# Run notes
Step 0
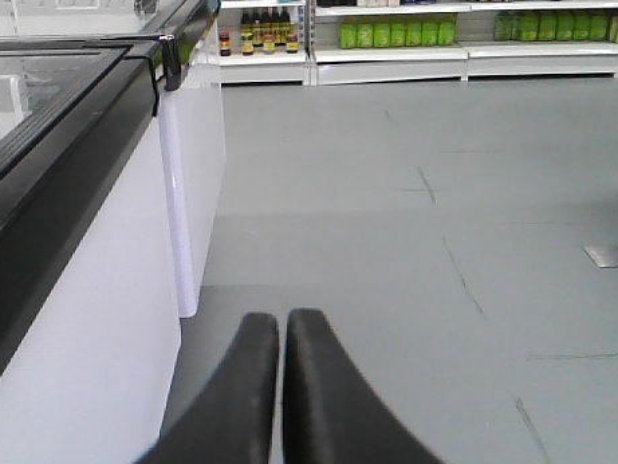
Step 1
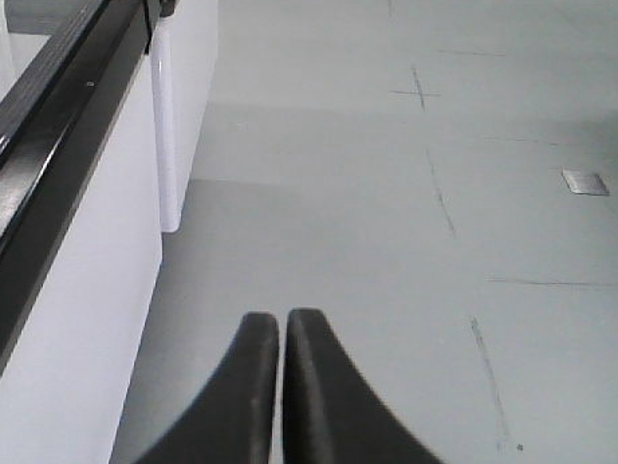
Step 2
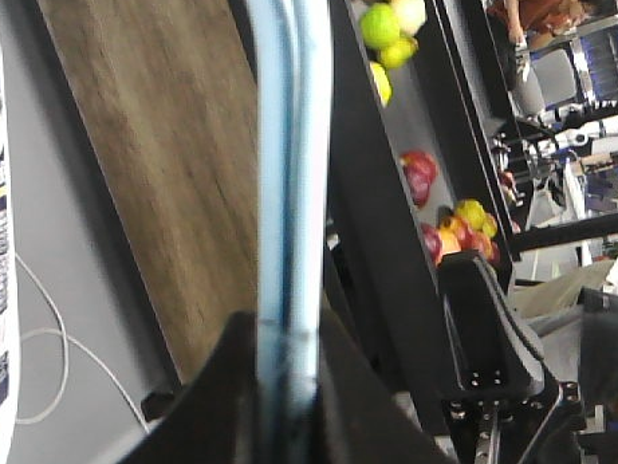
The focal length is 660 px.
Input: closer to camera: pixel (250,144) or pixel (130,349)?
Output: pixel (250,144)
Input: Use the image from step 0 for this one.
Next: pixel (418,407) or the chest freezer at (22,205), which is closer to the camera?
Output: chest freezer at (22,205)
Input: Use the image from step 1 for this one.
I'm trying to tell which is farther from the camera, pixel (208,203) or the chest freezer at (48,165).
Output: pixel (208,203)
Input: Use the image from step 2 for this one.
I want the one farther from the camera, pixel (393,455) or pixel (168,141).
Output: pixel (168,141)
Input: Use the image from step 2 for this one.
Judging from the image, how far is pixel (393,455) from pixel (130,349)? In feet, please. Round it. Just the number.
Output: 5
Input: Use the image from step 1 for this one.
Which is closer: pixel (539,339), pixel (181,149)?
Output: pixel (181,149)
